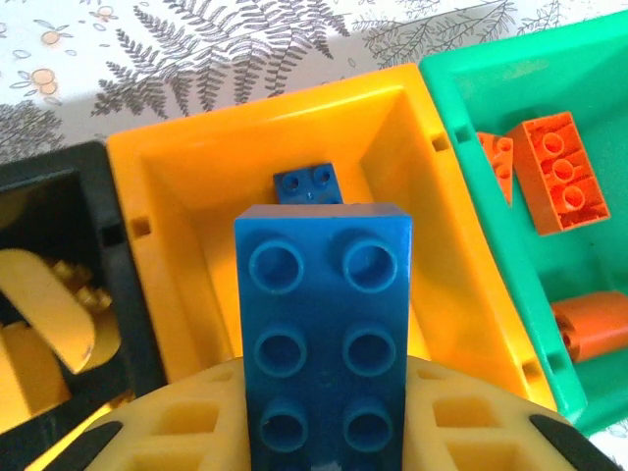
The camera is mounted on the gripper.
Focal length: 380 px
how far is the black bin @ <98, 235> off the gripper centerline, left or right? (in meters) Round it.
0.07 m to the left
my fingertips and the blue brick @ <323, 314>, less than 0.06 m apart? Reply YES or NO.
YES
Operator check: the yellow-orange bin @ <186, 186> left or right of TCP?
left
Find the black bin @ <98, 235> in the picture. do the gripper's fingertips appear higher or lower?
lower
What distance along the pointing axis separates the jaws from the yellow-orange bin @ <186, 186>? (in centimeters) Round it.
9 cm
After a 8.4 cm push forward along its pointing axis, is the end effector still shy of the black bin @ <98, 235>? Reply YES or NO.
NO
